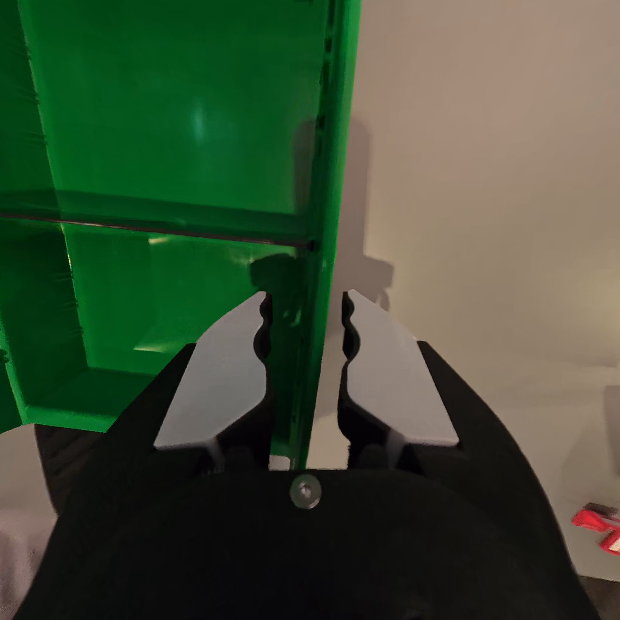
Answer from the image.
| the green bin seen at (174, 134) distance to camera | 17.1 cm. |
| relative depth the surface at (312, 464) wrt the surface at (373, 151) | 8.1 cm. |
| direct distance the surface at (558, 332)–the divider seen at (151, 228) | 29.0 cm. |
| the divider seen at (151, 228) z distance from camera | 14.9 cm. |
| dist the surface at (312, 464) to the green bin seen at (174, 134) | 29.0 cm. |
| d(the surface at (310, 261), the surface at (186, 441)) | 10.4 cm. |
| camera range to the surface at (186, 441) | 6.3 cm. |
